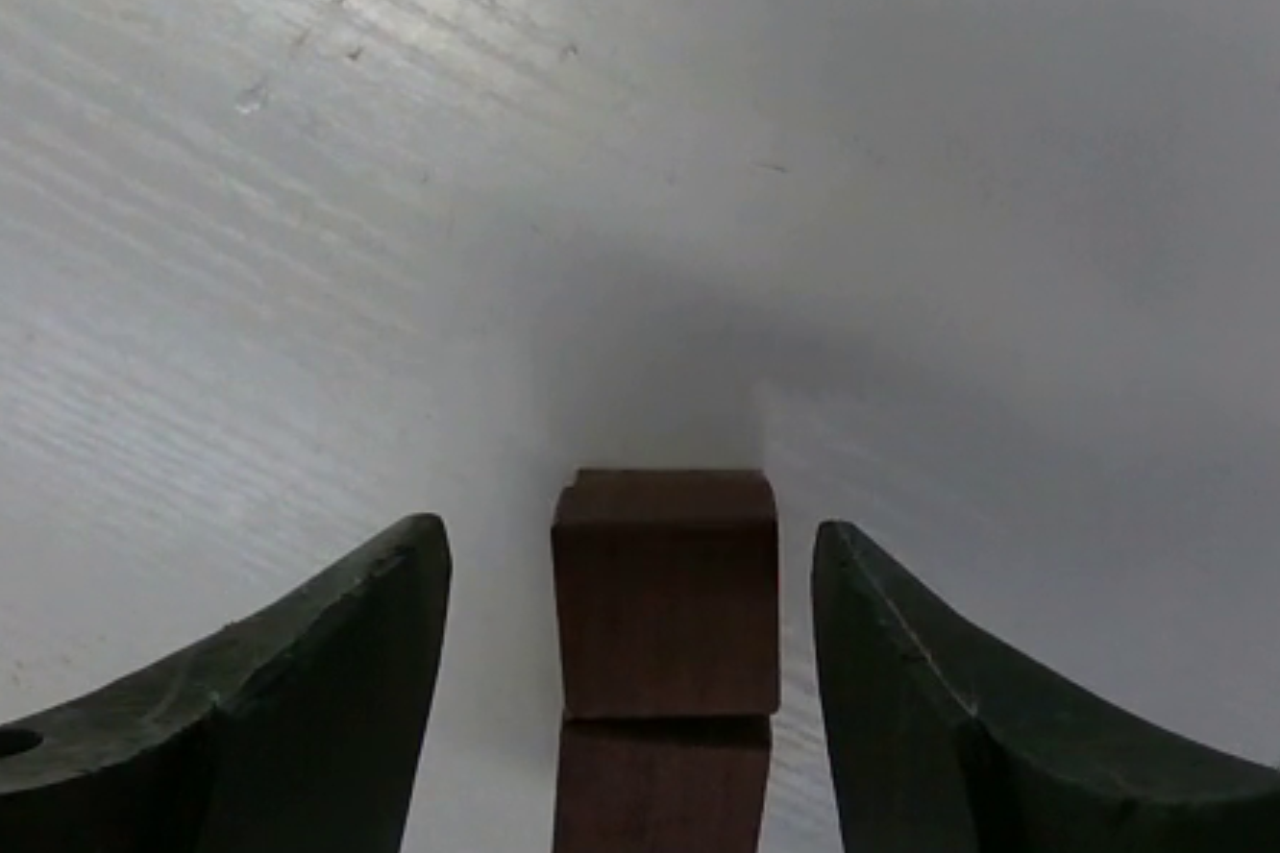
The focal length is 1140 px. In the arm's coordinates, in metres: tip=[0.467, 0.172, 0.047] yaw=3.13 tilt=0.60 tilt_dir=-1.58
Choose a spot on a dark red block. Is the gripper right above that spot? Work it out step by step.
Dark red block: pixel (664, 554)
Going straight down, the gripper lands at: (624, 546)
Offset right in the picture ≈ 0.005 m
Offset up in the picture ≈ -0.001 m
Picture right, in the arm's axes = (cos(yaw), sin(yaw)) = (cos(3.13), sin(3.13)) = (-1.000, 0.012)
Picture up, in the arm's axes = (-sin(yaw), cos(yaw)) = (-0.012, -1.000)
Move = offset right * picture right + offset up * picture up = 0.005 * (-1.000, 0.012) + (-0.001) * (-0.012, -1.000) = (-0.005, 0.001) m
Target = tip + move = (0.467, 0.172) + (-0.005, 0.001) = (0.462, 0.173) m
Length of the move = sqrt((-0.005)^2 + 0.001^2) = 0.005 m
Lined up (within 0.02 m)? 0.005 < 0.02, so yes
